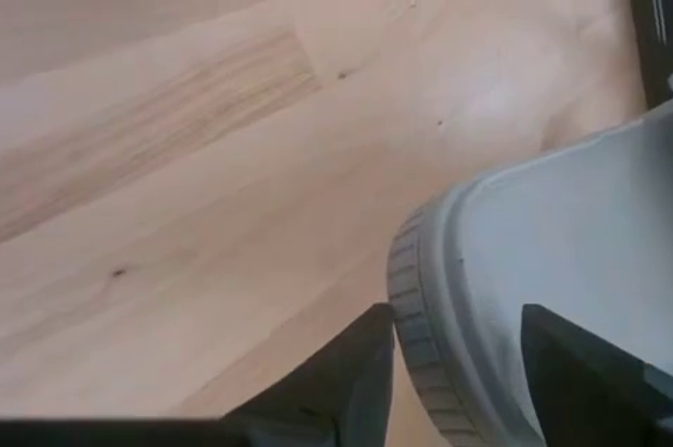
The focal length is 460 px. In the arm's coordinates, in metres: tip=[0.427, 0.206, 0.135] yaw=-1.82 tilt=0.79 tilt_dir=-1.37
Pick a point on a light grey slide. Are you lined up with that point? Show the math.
Light grey slide: pixel (666, 231)
Going straight down, the gripper lands at: (447, 330)
Error right in the image ≈ 0.107 m
Error up in the image ≈ 0.024 m
Image right, in the arm's axes = (cos(yaw), sin(yaw)) = (cos(-1.82), sin(-1.82)) = (-0.247, -0.969)
Image up, in the arm's axes = (-sin(yaw), cos(yaw)) = (0.969, -0.247)
Move = error right × image right + error up × image up = 0.107 × (-0.247, -0.969) + 0.024 × (0.969, -0.247) = (-0.003, -0.110) m
New position = tip + move = (0.427, 0.206) + (-0.003, -0.110) = (0.424, 0.096) m
Length of the move = √((-0.003)² + (-0.110)²) = 0.110 m
Lined up (within 0.02 m)? 0.110 ≥ 0.02, so no
